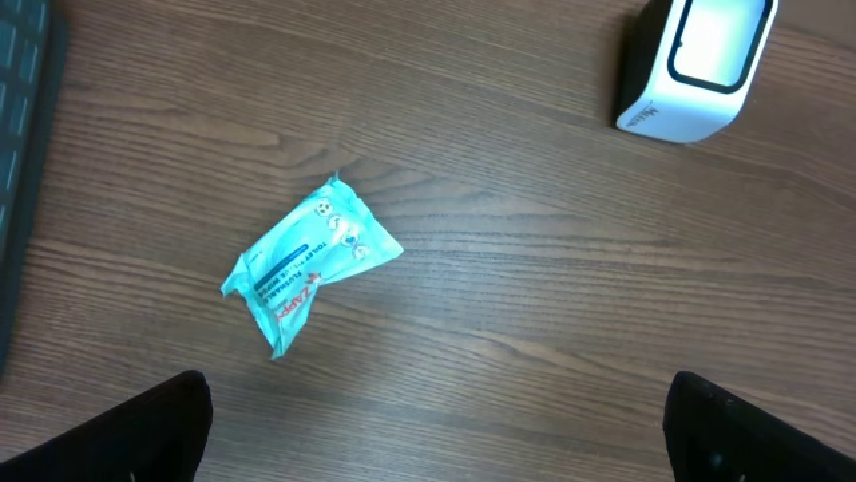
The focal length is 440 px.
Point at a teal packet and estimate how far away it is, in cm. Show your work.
Position in the image: (328, 241)
Endpoints: (252, 312), (370, 211)
Size in the image = sqrt((370 - 252)^2 + (312 - 211)^2) = 155 px
True size: about 11.8 cm
Depth = focal length * true size / size in the image = 440 * 11.8 / 155 = 33.5 cm
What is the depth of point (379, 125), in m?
0.370
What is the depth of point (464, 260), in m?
0.372
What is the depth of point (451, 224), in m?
0.373
